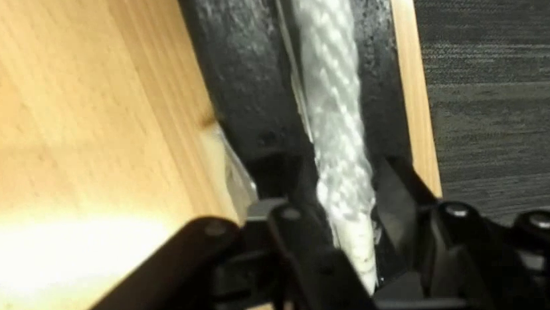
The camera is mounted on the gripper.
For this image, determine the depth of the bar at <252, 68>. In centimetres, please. 16.0
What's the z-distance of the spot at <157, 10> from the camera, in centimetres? 18.6
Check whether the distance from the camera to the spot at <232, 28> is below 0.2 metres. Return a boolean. true
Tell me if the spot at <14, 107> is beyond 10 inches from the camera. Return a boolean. false
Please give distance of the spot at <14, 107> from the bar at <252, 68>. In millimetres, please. 93
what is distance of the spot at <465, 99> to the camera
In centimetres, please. 118.5
